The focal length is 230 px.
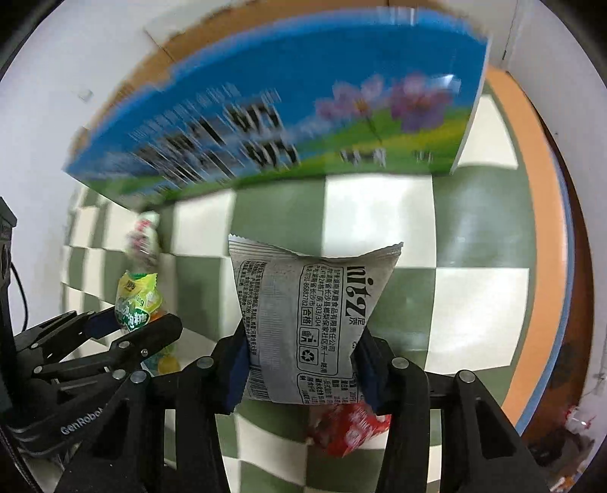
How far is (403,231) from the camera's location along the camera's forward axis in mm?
124

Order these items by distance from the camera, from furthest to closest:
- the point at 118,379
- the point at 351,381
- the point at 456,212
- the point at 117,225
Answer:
the point at 117,225 > the point at 456,212 > the point at 351,381 > the point at 118,379

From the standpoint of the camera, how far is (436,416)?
9.8 cm

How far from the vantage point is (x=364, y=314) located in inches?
3.53

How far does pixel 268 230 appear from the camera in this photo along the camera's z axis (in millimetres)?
149

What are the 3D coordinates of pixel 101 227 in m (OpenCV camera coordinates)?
(-0.267, -0.039, 0.226)

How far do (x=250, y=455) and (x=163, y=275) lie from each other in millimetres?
173

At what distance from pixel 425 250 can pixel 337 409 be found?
0.352 feet

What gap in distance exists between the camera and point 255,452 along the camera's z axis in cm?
13.9

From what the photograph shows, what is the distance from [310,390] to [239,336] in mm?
40

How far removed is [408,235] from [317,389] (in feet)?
0.308

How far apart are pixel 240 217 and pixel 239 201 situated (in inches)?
0.49

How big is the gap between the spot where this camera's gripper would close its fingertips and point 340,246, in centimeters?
4.8

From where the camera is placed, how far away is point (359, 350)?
0.089 m

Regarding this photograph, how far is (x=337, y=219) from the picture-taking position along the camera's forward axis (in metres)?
0.138

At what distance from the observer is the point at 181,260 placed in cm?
17.0

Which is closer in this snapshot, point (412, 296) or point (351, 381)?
point (351, 381)

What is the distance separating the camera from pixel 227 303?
0.505 feet

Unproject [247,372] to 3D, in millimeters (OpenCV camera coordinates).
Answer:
(-23, 51, 93)

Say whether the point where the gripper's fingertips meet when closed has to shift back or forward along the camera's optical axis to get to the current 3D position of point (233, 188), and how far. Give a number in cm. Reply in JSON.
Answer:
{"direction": "forward", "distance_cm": 3.4}

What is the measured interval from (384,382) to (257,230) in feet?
0.387

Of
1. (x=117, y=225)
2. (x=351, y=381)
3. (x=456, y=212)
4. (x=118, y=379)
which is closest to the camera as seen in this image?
(x=118, y=379)

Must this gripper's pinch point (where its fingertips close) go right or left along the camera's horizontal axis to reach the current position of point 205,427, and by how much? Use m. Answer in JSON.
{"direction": "left", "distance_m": 0.027}

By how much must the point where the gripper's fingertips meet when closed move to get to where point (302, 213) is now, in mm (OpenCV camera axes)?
(0, -63, 15)

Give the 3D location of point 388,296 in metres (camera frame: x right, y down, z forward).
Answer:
(0.049, 0.022, 0.125)

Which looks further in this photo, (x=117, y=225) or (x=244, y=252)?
(x=117, y=225)
